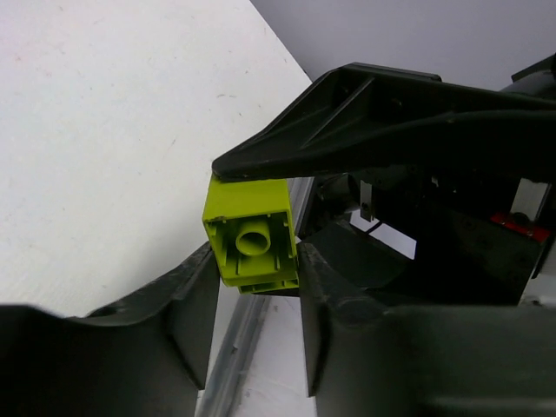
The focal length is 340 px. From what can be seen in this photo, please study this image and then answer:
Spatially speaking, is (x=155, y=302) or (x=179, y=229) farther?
(x=179, y=229)

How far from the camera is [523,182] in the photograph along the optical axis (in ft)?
0.425

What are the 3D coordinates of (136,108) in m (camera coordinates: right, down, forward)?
(-0.141, -0.109, 0.355)

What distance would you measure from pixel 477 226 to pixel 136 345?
145 millimetres

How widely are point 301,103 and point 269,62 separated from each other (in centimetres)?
46.0

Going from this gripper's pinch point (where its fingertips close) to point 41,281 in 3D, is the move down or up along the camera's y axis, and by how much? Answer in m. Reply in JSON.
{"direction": "down", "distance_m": 0.035}

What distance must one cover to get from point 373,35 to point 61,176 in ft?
1.896

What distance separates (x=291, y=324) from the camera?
1.416 ft

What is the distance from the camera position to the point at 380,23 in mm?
603

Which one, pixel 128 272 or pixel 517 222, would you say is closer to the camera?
pixel 517 222

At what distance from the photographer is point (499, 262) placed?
0.146 m

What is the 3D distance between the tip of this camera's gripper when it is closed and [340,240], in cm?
7.0

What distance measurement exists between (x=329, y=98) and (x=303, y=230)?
0.345 metres

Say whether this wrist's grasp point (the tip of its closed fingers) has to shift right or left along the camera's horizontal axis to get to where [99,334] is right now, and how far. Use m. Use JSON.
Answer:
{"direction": "left", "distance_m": 0.017}

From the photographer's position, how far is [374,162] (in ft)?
0.424

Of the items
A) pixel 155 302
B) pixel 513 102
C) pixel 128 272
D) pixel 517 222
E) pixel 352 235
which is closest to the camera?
pixel 155 302

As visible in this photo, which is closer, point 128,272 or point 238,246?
point 238,246

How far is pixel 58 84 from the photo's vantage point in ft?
0.990

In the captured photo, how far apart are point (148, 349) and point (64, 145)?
29.0 centimetres

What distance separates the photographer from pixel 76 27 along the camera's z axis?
12.94 inches

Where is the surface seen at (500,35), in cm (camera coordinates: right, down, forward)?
(38.9, -30.0, 57.3)

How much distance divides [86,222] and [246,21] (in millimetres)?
430

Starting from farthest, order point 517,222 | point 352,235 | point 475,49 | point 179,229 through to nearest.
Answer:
point 475,49 > point 179,229 > point 352,235 > point 517,222

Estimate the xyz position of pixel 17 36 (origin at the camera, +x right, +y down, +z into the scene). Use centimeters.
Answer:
(-21.6, -15.0, 28.7)

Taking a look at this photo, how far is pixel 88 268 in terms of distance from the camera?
0.279 m

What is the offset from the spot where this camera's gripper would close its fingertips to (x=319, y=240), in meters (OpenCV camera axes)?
(0.034, 0.000, 0.055)

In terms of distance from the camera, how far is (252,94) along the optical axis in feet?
1.672
